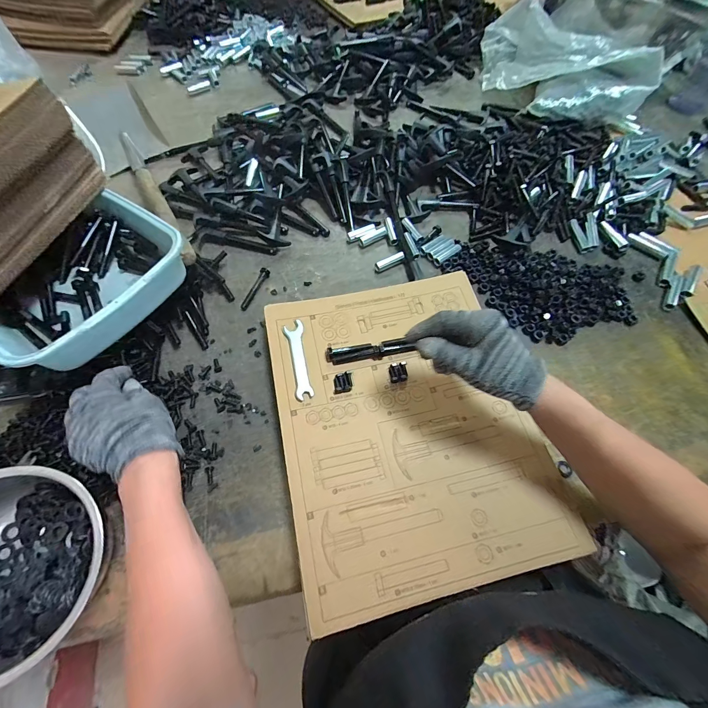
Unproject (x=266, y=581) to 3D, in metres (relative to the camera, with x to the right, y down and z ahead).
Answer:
(-0.094, 0.244, 0.352)

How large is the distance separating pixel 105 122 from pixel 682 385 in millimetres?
1148

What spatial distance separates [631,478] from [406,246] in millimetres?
424

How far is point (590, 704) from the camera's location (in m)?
0.185

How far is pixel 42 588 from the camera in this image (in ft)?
1.053

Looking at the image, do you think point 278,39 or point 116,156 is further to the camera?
point 278,39

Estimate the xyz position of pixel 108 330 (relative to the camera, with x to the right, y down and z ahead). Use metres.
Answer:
(-0.288, -0.027, 0.386)

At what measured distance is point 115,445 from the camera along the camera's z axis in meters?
0.316

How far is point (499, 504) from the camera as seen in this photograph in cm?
36.4

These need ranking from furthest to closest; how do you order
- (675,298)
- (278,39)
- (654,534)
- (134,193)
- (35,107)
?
(278,39), (134,193), (675,298), (35,107), (654,534)

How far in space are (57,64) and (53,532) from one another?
109.3 cm

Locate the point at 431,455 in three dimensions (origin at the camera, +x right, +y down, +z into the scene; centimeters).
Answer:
(9.1, 12.0, 38.7)

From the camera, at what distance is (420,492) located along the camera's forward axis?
0.367 m

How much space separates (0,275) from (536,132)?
2.979 feet

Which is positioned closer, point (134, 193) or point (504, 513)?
point (504, 513)

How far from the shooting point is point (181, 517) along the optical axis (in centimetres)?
30.0

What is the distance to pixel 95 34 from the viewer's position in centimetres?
82.3

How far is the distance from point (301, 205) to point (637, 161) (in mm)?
696

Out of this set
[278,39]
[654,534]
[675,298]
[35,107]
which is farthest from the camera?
[278,39]

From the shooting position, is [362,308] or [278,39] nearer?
[362,308]

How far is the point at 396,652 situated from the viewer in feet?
0.764

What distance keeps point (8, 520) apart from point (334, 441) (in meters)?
0.362

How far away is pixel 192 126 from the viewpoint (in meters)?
0.733
